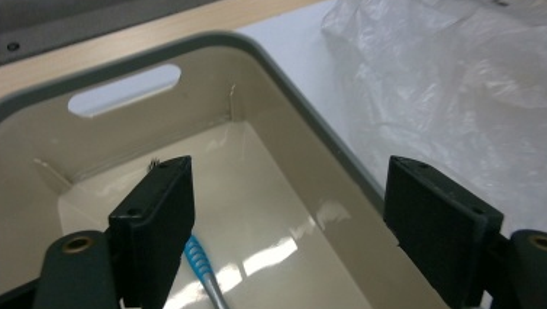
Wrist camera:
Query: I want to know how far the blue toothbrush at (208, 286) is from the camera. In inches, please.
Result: 8.1in
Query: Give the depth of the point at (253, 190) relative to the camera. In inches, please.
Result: 10.0in
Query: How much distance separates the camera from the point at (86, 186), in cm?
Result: 25.0cm
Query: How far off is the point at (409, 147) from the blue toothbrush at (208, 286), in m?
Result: 0.203m
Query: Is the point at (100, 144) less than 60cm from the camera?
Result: Yes
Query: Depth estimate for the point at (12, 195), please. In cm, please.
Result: 18.9cm
